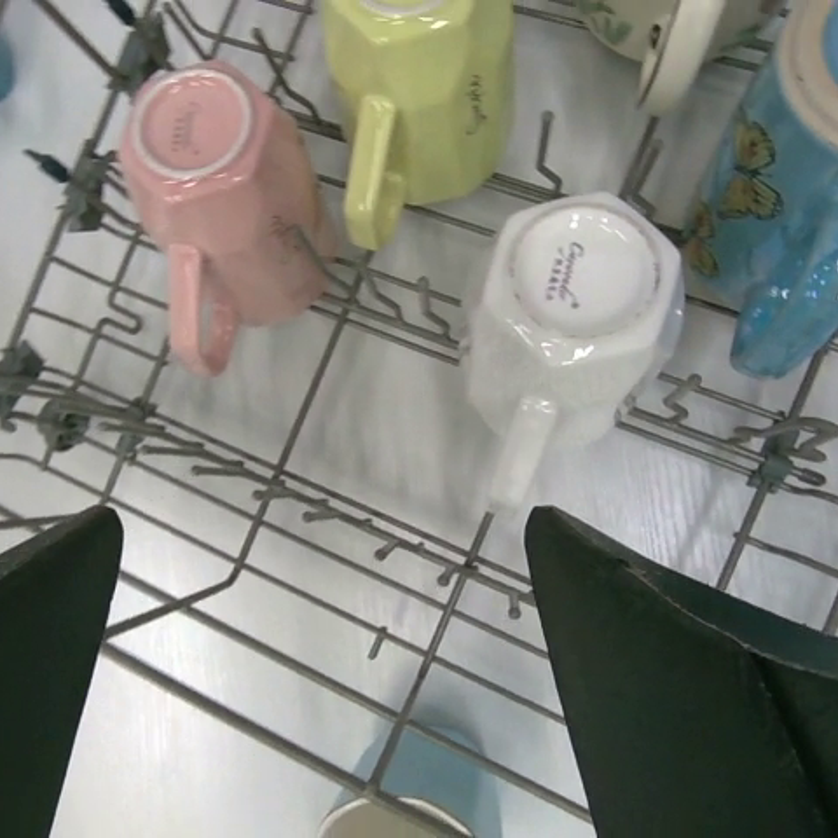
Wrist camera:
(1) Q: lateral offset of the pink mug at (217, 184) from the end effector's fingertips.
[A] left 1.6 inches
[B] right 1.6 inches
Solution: [A] left 1.6 inches
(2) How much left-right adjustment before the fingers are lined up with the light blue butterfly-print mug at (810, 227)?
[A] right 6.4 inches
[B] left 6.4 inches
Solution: [A] right 6.4 inches
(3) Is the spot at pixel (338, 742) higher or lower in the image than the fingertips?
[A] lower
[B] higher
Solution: [A] lower
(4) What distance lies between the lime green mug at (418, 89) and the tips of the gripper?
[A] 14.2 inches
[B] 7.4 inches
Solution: [B] 7.4 inches
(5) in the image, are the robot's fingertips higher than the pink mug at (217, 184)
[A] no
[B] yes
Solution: [A] no
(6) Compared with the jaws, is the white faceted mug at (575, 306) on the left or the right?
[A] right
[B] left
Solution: [A] right
